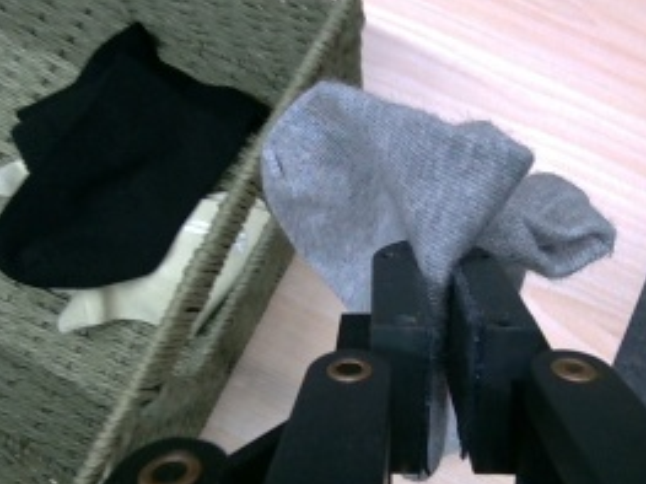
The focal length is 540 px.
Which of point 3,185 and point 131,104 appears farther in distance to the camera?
point 131,104

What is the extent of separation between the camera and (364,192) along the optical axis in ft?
0.50

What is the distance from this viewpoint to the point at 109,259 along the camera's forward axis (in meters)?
0.30

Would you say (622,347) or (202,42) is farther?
(622,347)

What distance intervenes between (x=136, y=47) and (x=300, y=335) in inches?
7.68

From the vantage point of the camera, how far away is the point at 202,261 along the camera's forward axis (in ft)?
0.64

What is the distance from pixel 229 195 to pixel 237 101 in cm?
13.7

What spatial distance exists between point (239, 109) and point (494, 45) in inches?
6.32

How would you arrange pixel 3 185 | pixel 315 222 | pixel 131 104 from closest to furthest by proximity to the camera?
pixel 315 222, pixel 3 185, pixel 131 104

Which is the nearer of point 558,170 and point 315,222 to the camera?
point 315,222

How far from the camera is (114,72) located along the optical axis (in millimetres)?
304

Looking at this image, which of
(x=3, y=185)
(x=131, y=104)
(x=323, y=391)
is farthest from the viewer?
(x=131, y=104)

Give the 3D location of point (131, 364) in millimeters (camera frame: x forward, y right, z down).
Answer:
(310, -106, 69)

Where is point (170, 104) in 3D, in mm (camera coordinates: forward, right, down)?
(314, -85, -78)

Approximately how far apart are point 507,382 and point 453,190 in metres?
0.04

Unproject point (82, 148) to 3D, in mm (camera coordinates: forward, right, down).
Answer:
(293, -124, -48)

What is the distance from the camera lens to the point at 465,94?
1.048 feet

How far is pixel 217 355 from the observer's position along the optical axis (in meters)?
0.26

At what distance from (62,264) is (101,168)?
0.05 meters

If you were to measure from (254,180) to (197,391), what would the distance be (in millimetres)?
112

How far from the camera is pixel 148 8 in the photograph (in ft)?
1.07

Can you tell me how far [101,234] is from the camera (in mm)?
296

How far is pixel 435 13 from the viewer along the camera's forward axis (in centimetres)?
33.1
